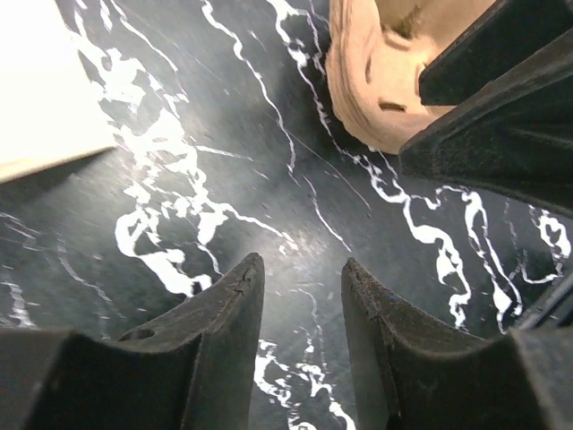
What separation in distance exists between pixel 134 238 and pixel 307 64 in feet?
0.45

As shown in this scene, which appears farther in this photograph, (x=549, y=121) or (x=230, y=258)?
(x=230, y=258)

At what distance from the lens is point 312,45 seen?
229mm

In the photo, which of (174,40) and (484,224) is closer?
(174,40)

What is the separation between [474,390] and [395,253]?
0.704 feet

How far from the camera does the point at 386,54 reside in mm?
224

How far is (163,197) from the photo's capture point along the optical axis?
0.659ft

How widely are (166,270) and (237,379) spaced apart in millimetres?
113

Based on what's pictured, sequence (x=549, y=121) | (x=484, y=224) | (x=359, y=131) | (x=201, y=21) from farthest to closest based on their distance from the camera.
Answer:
(x=484, y=224), (x=201, y=21), (x=359, y=131), (x=549, y=121)

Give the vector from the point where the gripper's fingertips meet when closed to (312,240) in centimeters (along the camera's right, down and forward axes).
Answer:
(1.0, -0.4, 8.0)

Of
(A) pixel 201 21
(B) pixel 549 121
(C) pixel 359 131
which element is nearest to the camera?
(B) pixel 549 121

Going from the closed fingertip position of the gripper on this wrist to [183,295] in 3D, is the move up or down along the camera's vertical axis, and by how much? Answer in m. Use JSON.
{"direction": "down", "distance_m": 0.023}

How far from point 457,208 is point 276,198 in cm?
13.5

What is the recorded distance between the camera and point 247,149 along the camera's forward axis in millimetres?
216

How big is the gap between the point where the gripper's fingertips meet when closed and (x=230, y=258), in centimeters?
7.3

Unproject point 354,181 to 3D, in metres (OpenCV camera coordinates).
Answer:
(0.043, -0.021, 0.239)

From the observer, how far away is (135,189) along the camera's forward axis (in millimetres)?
196

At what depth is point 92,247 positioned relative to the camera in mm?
190

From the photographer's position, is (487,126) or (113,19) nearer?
(487,126)

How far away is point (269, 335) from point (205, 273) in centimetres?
5.1

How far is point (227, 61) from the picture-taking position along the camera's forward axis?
0.21 meters

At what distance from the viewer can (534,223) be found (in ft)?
0.96

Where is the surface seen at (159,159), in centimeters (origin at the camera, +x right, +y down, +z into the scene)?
(-6.4, -2.8, 20.0)

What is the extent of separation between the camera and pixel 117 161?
7.63 inches

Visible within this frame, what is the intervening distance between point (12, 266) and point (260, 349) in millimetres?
126

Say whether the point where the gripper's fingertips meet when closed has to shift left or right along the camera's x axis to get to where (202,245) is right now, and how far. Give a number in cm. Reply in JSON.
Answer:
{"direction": "left", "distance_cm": 5.0}

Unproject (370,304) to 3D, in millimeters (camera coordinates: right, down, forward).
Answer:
(21, 22, 95)
